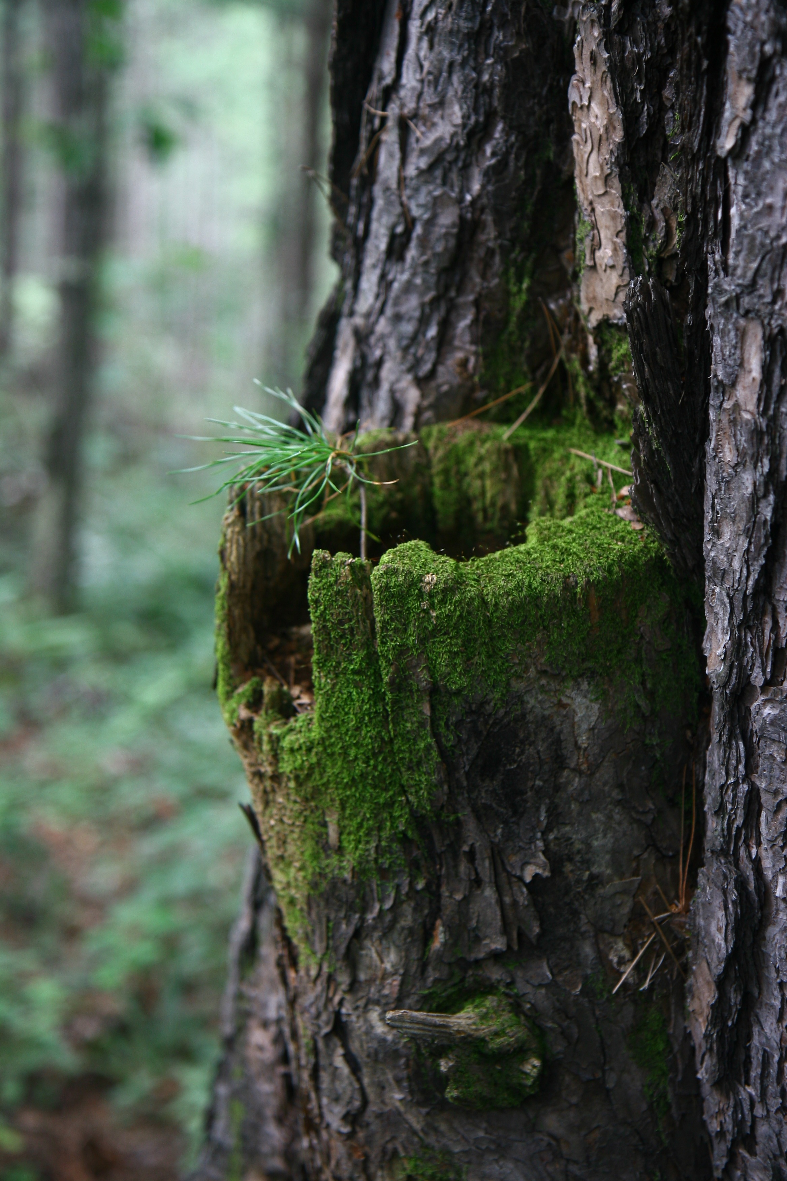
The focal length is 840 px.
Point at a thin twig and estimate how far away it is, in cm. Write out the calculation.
Pixel: (692, 839)
Edges: (682, 913), (695, 764)
Size in pixels = sqrt((695 - 682)^2 + (913 - 764)^2) = 150 px
Real size: about 6.5 cm
Distance from the camera = focal length * real size / size in pixels = 840 * 6.5 / 150 = 36.4 cm
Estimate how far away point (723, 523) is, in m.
0.320
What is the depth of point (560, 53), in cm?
39.1
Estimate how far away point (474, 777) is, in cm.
33.7
